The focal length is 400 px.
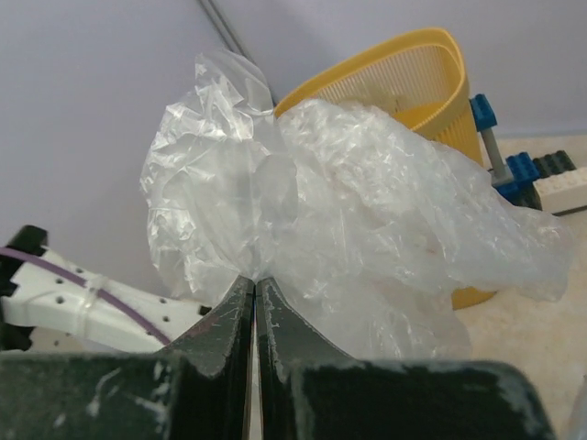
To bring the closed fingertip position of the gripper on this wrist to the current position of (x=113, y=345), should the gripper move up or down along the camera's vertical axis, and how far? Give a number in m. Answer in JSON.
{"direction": "down", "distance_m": 0.095}

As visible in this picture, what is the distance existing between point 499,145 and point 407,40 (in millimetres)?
327

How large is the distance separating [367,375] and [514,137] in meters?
0.818

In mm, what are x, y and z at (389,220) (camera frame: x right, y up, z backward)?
(42, 0, -178)

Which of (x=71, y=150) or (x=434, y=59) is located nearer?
(x=434, y=59)

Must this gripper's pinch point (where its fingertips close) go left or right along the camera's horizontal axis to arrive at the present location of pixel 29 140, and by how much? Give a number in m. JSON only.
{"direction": "left", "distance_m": 0.479}

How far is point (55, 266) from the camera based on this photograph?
35.0 centimetres

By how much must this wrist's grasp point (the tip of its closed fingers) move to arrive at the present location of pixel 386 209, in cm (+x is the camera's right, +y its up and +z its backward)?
(5.5, 2.6, -3.1)

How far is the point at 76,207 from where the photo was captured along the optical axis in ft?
2.541

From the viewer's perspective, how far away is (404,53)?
53.2 cm

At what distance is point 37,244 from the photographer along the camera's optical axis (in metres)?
0.359

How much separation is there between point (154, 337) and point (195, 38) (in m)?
0.788

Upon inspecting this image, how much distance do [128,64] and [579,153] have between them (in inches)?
33.10

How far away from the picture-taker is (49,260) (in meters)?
0.355

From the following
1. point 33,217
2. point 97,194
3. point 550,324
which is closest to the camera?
point 550,324

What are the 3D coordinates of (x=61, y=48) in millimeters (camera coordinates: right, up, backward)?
(-444, 330, -727)

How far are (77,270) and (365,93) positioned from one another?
1.457ft

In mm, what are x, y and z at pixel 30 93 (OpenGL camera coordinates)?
(-487, 235, -697)

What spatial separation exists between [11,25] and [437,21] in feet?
2.447

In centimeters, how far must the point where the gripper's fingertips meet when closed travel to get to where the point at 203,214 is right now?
3.9

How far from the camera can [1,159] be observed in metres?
0.676

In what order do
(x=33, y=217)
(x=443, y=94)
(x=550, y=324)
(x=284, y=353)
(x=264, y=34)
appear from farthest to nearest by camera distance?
(x=264, y=34) > (x=33, y=217) > (x=443, y=94) > (x=550, y=324) > (x=284, y=353)

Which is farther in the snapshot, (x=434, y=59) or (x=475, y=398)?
(x=434, y=59)

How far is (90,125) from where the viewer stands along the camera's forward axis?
0.777 m

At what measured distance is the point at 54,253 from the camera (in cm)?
36.6

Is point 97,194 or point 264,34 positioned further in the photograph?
point 264,34

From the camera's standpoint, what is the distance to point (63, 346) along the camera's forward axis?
43.8 centimetres
